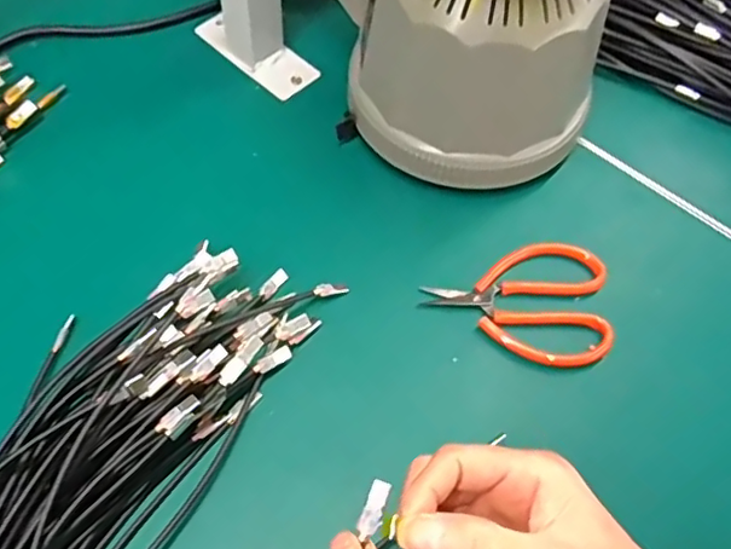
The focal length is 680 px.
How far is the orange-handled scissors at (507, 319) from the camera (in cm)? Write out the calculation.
Edge pixels: (419, 289), (600, 289)
Real span parallel to the image plane ~ 10.9 cm
Span in the image = 600 - 419 = 181 px
Depth = focal length * real span / span in the image = 680 * 10.9 / 181 = 41.0 cm
